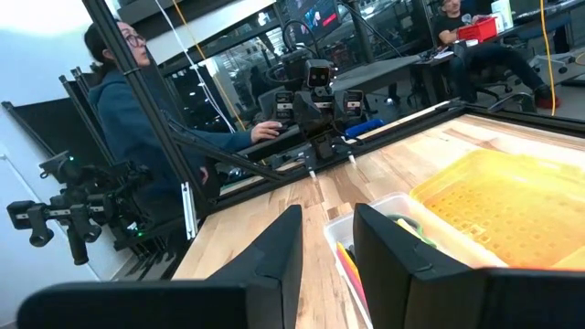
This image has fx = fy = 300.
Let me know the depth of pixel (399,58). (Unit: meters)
1.206 m
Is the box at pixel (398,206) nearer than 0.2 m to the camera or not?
no
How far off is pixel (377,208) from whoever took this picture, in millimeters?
438 mm
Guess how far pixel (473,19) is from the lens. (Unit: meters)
2.350 m
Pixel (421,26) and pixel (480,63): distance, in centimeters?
157.7 cm
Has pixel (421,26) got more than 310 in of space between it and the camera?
no
